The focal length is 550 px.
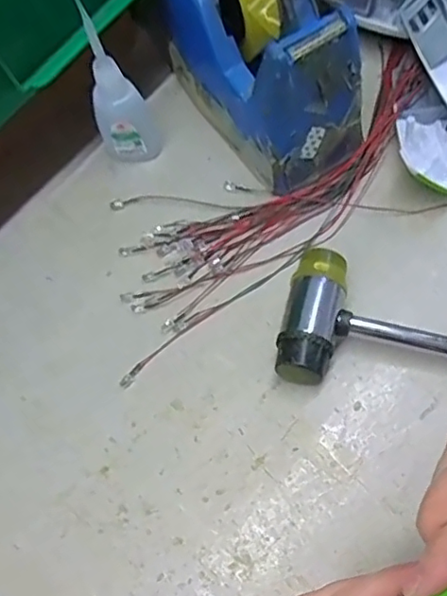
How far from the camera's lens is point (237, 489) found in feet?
1.04

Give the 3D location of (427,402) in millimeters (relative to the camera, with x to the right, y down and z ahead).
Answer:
(128, 64, 327)

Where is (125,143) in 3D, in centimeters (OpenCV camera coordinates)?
(-6.0, -9.1, 41.9)

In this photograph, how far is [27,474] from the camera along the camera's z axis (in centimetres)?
33.8

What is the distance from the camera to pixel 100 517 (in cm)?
31.9

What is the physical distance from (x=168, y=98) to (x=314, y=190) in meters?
0.12

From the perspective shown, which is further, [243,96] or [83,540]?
[243,96]

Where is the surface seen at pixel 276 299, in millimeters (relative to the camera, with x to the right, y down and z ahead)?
(36, 4, 372)

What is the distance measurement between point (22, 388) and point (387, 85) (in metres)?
0.32

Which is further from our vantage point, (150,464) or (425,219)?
(425,219)

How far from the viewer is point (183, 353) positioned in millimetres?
361

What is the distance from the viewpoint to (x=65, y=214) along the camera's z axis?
41.6cm

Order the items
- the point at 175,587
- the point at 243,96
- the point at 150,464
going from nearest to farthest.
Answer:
the point at 175,587 < the point at 150,464 < the point at 243,96

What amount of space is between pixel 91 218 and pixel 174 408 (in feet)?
0.47

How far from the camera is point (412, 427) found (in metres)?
0.32

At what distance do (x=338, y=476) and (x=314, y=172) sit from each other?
8.12 inches

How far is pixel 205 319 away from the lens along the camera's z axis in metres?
0.37

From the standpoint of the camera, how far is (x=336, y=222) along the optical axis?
0.39m

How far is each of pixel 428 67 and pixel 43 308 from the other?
0.970 feet

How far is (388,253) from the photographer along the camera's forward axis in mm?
380

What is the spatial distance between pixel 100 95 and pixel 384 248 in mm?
196

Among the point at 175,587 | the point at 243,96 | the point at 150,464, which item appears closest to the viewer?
the point at 175,587

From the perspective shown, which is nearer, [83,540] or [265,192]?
[83,540]
